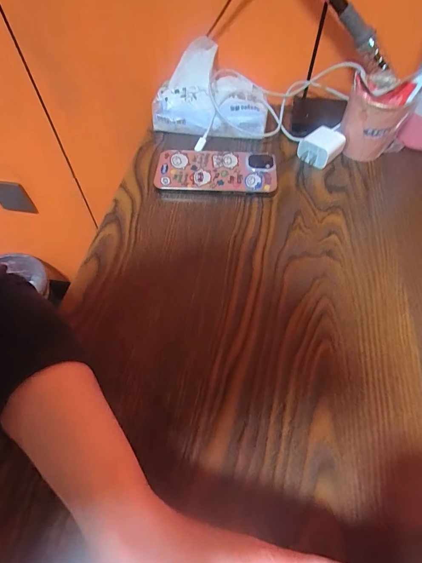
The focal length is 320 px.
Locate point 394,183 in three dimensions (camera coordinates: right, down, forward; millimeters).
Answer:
(219, -117, 380)

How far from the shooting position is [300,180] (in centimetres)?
38.3

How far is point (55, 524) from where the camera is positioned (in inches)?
8.19

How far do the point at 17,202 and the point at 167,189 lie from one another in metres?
0.619

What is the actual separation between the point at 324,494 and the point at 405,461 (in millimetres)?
64

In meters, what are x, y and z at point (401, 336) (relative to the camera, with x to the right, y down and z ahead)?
(0.167, 0.048, 0.277)

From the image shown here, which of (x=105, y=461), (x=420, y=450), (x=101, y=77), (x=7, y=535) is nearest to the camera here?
(x=105, y=461)

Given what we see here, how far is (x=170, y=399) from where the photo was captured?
25.9 cm

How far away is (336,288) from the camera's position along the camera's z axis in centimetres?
30.0

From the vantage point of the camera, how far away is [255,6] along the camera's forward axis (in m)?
0.352

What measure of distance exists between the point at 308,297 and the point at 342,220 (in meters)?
0.108

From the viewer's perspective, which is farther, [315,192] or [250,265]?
[315,192]

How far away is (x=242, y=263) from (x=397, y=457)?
199 mm

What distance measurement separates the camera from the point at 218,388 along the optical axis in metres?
0.260

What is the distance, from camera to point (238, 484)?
0.725ft

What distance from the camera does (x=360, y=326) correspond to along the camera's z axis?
0.925ft

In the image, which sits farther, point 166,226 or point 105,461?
point 166,226

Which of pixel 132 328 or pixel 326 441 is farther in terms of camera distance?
pixel 132 328

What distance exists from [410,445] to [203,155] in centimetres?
35.0

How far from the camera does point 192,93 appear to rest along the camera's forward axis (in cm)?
39.8

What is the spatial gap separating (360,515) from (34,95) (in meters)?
0.904

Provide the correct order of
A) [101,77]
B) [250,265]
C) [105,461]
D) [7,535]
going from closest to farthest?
[105,461]
[7,535]
[250,265]
[101,77]

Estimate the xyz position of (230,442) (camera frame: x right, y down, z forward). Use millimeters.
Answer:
(15, 119, 235)
